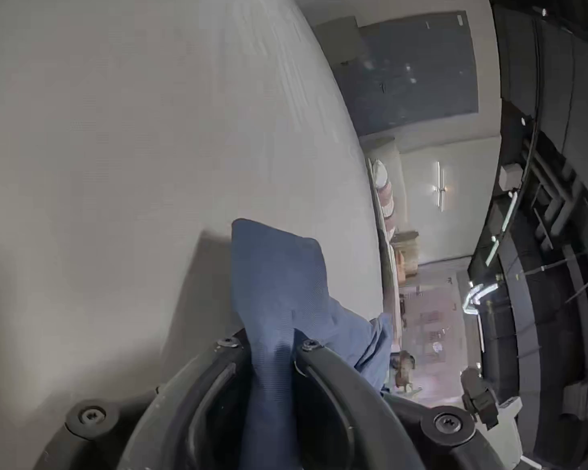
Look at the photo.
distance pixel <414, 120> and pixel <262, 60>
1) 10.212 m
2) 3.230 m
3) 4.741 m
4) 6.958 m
2)
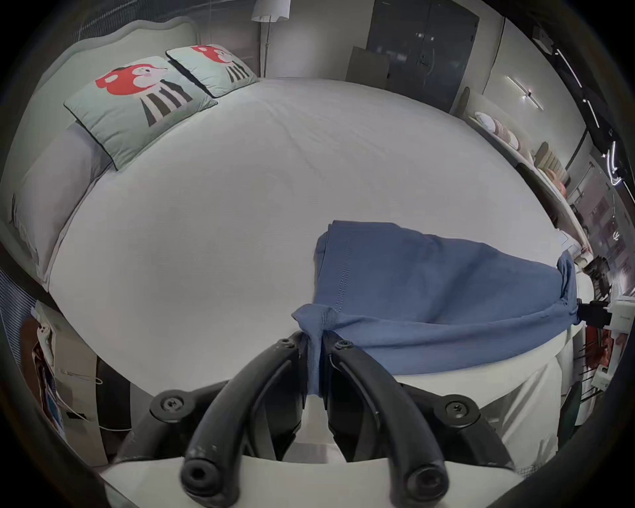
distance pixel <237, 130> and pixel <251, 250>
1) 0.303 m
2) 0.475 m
1)
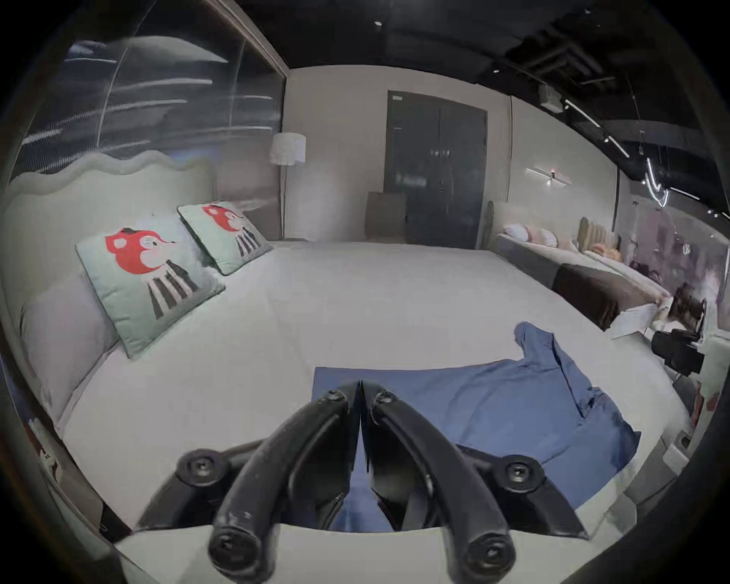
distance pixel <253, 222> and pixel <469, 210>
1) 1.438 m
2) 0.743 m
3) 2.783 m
3)
